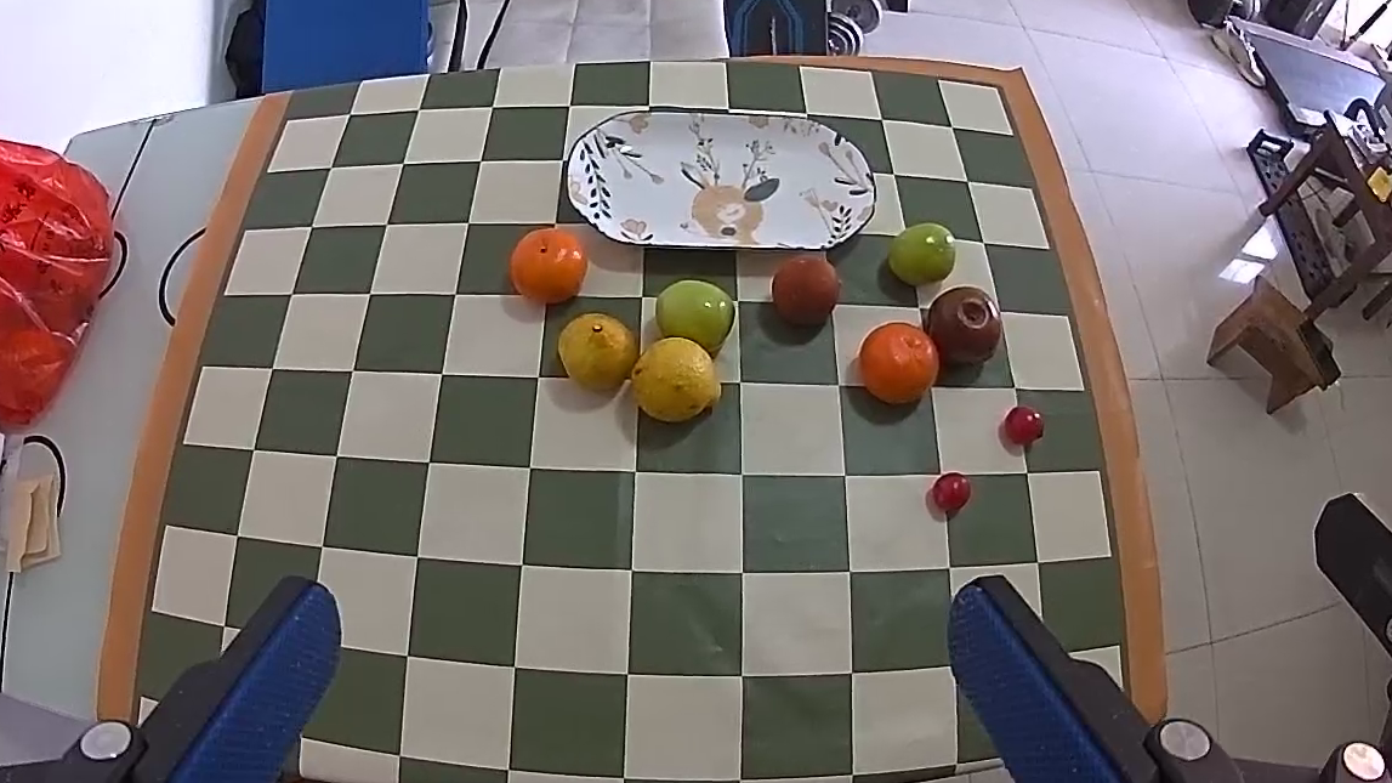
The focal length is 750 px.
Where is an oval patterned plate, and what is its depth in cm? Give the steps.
Position in the image: (658, 177)
Opposite edges: (566, 175), (872, 183)
Apparent size = √((872 - 566)² + (183 - 175)²) = 306 px
Real size ≈ 27.5 cm
Depth = focal length · real size / apparent size = 750 · 27.5 / 306 = 67.4 cm
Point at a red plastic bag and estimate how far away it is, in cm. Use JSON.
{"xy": [38, 249], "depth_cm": 52.9}
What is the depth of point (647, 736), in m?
0.459
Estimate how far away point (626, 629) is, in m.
0.494
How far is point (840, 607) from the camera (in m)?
0.496
